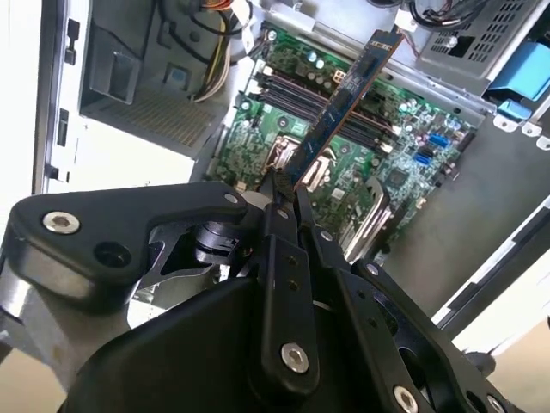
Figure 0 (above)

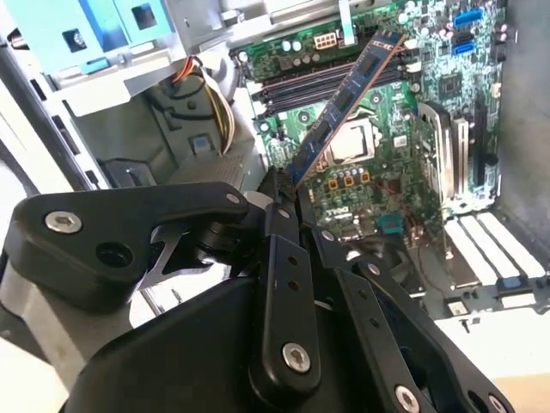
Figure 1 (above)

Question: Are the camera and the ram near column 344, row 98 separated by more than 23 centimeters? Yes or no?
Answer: No.

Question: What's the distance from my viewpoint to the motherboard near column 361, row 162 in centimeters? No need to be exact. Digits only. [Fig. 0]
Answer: 39

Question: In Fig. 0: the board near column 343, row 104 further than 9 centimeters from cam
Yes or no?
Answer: Yes.

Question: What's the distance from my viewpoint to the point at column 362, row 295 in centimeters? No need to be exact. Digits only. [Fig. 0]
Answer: 9

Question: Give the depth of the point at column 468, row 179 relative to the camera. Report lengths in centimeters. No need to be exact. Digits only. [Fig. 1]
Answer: 38

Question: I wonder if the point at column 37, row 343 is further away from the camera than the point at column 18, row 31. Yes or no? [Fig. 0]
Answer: No.

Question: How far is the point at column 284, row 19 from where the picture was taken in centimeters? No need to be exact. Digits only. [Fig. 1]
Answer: 32

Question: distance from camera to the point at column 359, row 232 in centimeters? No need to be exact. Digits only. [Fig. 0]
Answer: 35

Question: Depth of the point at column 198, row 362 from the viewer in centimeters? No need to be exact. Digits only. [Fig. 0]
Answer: 6

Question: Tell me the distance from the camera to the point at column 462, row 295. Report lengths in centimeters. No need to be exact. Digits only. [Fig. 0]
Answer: 28

